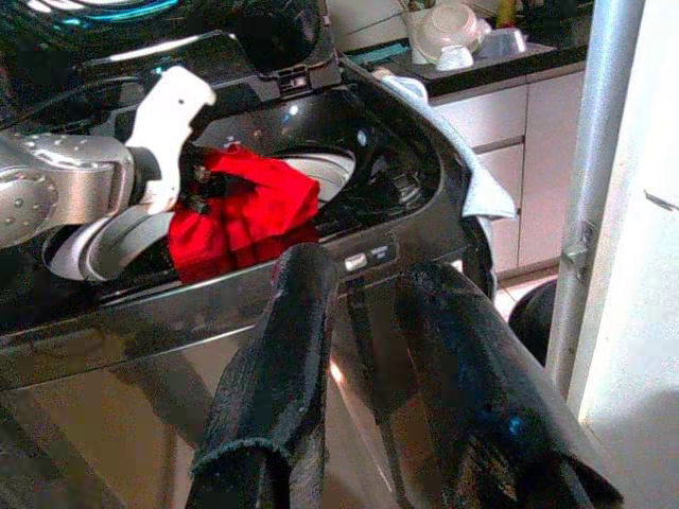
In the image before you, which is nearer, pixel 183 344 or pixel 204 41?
pixel 183 344

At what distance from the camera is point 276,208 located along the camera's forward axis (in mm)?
428

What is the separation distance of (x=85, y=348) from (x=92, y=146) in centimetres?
15.1

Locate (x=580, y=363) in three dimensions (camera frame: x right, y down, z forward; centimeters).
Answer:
(20.5, 9.9, 36.3)

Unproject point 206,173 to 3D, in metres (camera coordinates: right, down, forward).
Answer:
(-0.129, -0.071, 0.419)

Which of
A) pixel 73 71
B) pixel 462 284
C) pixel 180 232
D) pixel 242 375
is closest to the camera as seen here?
pixel 242 375

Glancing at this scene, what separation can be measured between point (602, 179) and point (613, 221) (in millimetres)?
29

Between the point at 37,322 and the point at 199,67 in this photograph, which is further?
the point at 199,67

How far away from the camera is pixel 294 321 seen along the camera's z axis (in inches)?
2.82

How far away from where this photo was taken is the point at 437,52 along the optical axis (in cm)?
93.0

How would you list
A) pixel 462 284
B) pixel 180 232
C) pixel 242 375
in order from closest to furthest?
pixel 242 375 < pixel 462 284 < pixel 180 232

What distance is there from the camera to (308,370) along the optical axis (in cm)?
6.4

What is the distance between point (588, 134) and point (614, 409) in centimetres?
24.2

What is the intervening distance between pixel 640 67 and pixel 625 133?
3.7cm

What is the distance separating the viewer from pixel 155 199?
35.5 cm

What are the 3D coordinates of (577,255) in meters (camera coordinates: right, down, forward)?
(0.182, 0.006, 0.327)

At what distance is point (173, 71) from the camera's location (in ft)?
1.140

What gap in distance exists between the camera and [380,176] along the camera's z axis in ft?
1.474

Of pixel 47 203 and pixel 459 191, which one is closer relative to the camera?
pixel 47 203

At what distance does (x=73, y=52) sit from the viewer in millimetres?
556

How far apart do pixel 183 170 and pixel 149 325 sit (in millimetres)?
152

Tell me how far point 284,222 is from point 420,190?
13.5cm

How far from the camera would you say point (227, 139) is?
0.646 metres
